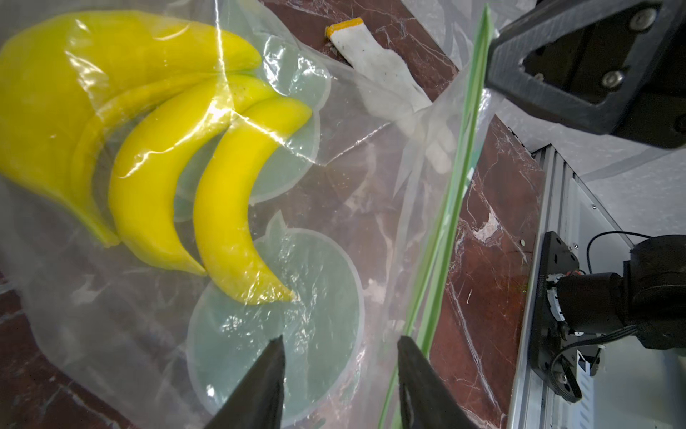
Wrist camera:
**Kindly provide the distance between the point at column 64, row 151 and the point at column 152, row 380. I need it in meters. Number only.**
0.122

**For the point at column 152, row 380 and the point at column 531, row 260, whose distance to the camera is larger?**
point at column 531, row 260

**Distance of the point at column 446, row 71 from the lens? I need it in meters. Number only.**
0.390

